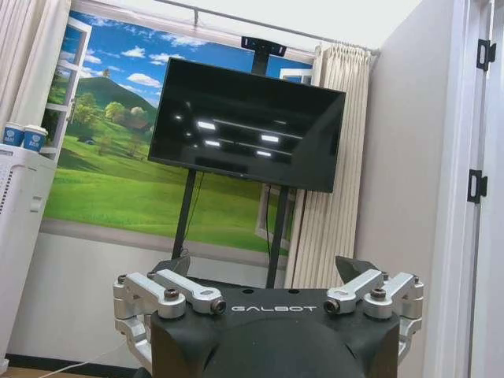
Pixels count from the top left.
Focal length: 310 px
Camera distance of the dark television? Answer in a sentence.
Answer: It's roughly 160 centimetres from the lens.
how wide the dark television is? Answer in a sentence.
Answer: It's about 55 centimetres across.
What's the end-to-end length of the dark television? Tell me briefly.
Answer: Maybe 96 centimetres.
